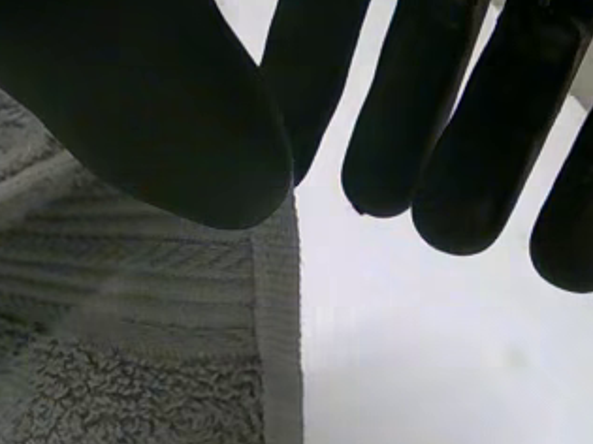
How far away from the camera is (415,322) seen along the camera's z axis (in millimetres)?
385

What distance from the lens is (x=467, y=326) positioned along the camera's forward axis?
0.41 m

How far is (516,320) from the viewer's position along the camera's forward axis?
432 millimetres

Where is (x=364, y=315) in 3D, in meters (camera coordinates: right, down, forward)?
(0.034, 0.047, 0.370)

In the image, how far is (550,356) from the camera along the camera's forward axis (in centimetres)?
42.5

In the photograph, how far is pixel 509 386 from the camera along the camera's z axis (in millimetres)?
390

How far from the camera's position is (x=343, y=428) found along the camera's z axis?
1.043 ft

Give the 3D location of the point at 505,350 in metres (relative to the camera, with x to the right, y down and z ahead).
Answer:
(0.118, 0.073, 0.407)

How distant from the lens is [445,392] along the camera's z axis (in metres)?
0.36

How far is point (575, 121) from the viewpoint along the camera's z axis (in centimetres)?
69.8

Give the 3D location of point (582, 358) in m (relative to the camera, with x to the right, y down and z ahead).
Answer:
(0.176, 0.084, 0.440)

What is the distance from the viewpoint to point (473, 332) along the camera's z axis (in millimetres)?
403
